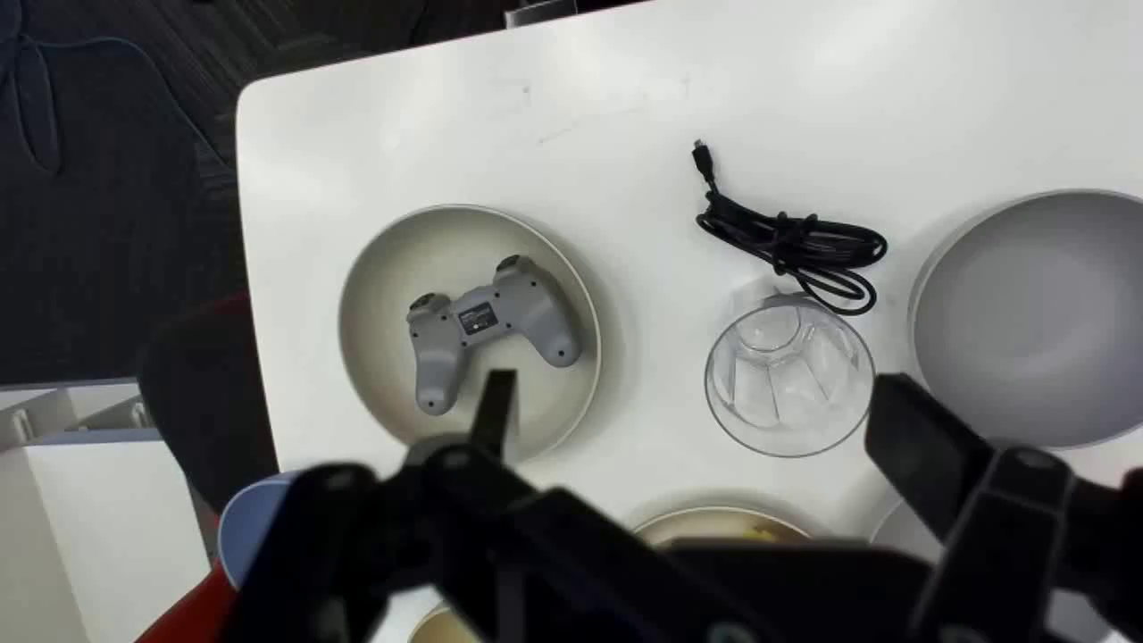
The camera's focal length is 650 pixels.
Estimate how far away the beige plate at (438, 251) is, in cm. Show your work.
Physical span ≈ 21.5 cm
Edges: (341, 309), (599, 349)
Span in the image = √((599 - 341)² + (349 - 309)²) = 261 px
Depth = focal length × physical span / span in the image = 650 × 21.5 / 261 = 53.5 cm
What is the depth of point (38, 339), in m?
1.579
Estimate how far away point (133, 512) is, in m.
1.134
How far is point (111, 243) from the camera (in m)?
1.483
